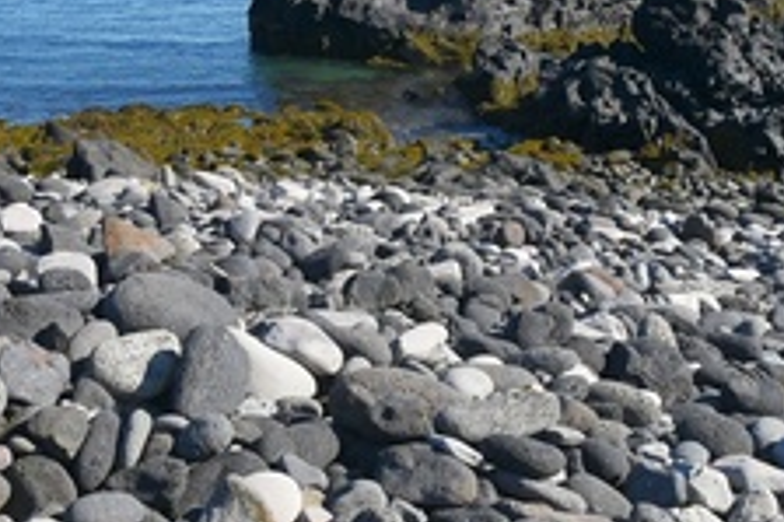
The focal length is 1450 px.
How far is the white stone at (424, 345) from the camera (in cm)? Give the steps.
Edges: (396, 342), (450, 342)
Physical size ≈ 23.5 cm
Size in the image = 450 - 396 = 54 px
Depth = focal length · physical size / size in the image = 1450 · 23.5 / 54 = 631.0 cm
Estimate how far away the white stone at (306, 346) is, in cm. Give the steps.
Edges: (263, 321), (341, 369)
Physical size ≈ 36.4 cm
Size in the image = √((341 - 263)² + (369 - 321)²) = 92 px
Depth = focal length · physical size / size in the image = 1450 · 36.4 / 92 = 573.7 cm
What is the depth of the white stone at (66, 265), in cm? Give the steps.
Edges: (38, 259), (98, 273)
Physical size ≈ 28.7 cm
Size in the image = √((98 - 38)² + (273 - 259)²) = 62 px
Depth = focal length · physical size / size in the image = 1450 · 28.7 / 62 = 671.2 cm
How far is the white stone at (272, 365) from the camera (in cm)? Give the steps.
Edges: (229, 331), (317, 384)
Physical size ≈ 39.0 cm
Size in the image = √((317 - 229)² + (384 - 331)²) = 103 px
Depth = focal length · physical size / size in the image = 1450 · 39.0 / 103 = 549.0 cm
